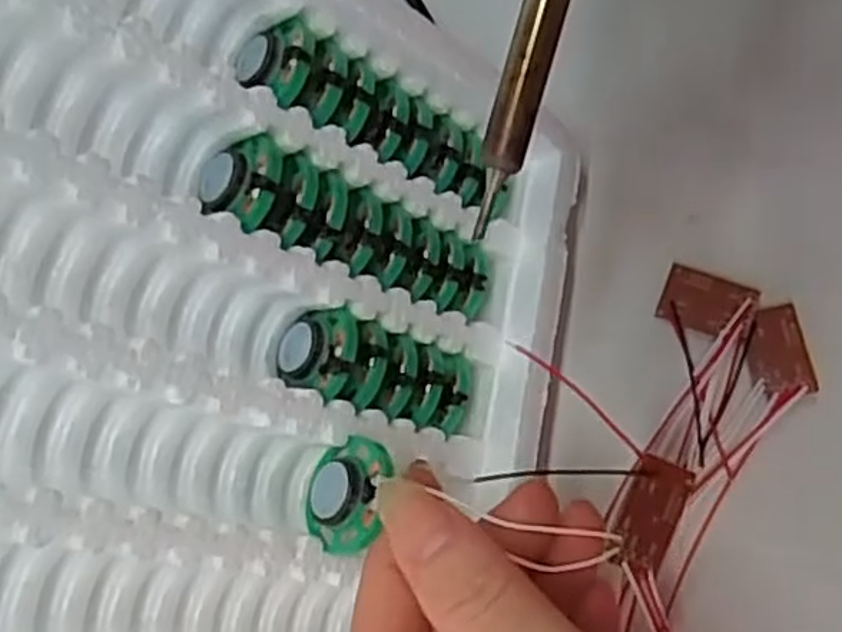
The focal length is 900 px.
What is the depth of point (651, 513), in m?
0.23
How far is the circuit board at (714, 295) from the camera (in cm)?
28.7
